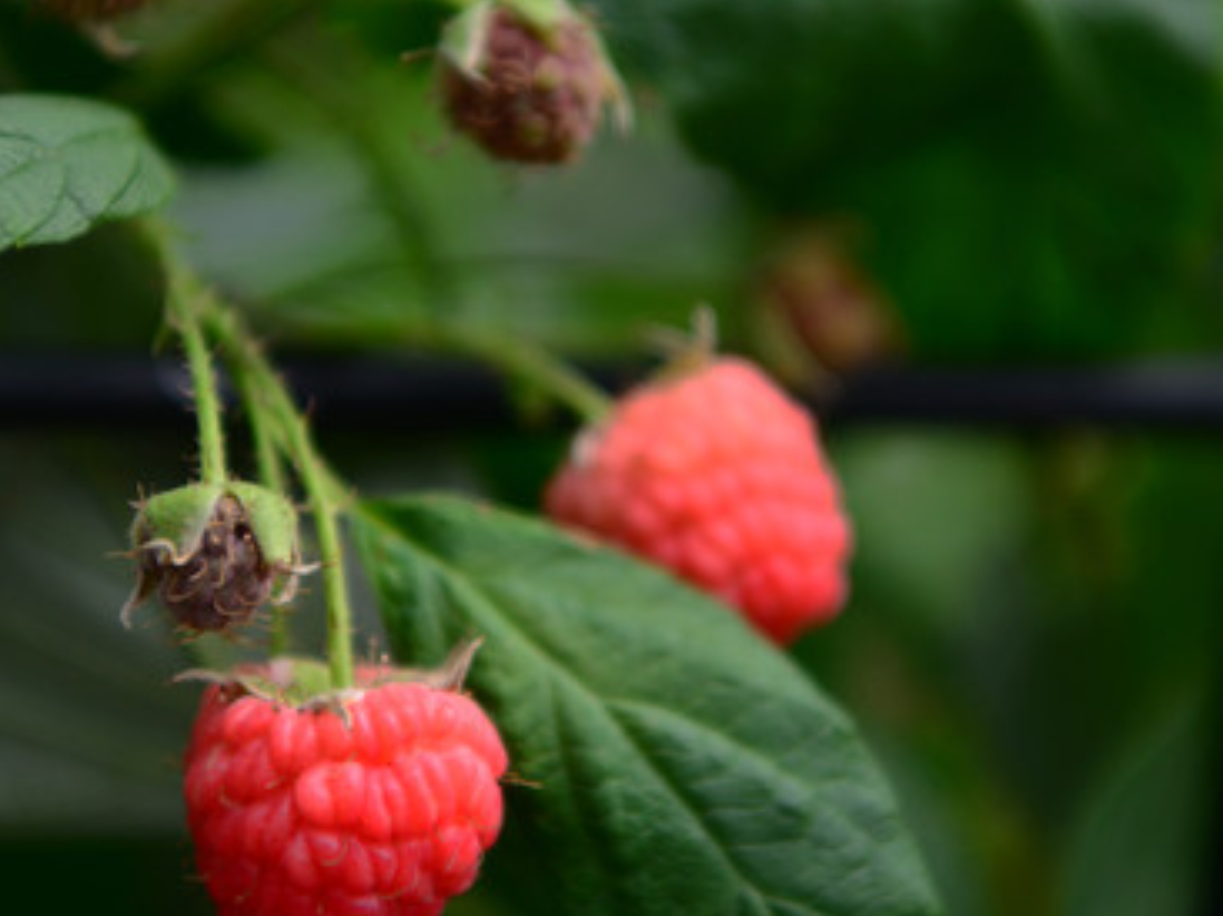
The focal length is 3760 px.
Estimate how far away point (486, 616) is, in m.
0.227
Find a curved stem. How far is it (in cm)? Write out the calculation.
Location: (262, 419)
Edge pixels: (152, 212), (355, 676)
Size in pixels = √((355 − 152)² + (676 − 212)²) = 506 px
Actual size ≈ 3.1 cm
Distance = focal length × actual size / size in pixels = 3760 × 3.1 / 506 = 23.0 cm
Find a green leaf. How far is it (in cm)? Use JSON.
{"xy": [913, 21], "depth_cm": 25.8}
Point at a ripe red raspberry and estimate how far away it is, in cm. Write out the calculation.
Location: (342, 817)
Edge pixels: (202, 860), (506, 763)
Size in pixels = √((506 − 202)² + (860 − 763)²) = 319 px
Actual size ≈ 1.8 cm
Distance = focal length × actual size / size in pixels = 3760 × 1.8 / 319 = 21.2 cm
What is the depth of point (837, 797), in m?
0.222
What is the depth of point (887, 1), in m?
0.257
